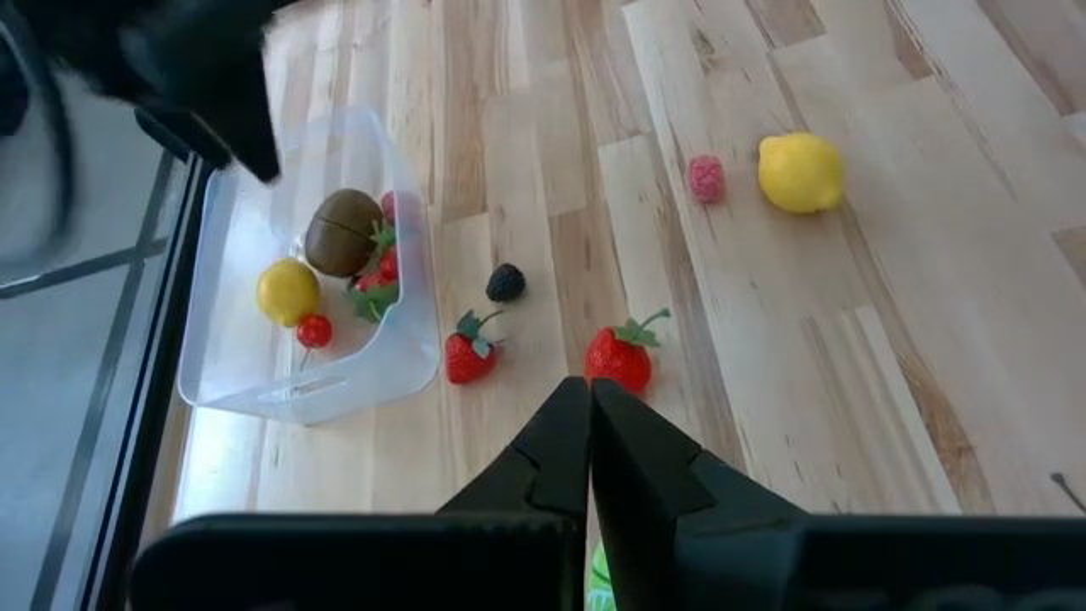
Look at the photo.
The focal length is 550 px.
**Question:** If the yellow lemon @ (801, 170) had to go to where the container @ (246, 372) is, what would the move be in the camera's left/right, up/down and forward/back directions?
**Answer:** 14.4 in left / 4.9 in down / 3.6 in forward

**Question:** Which way across the photo must the container @ (246, 372) be dragged so that it reaches the pink berry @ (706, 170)? Answer right or left.
**Answer:** right

**Question:** Considering only width, is the yellow lemon narrow enough to pass between fingers opened to 0.9 in?
**Answer:** no

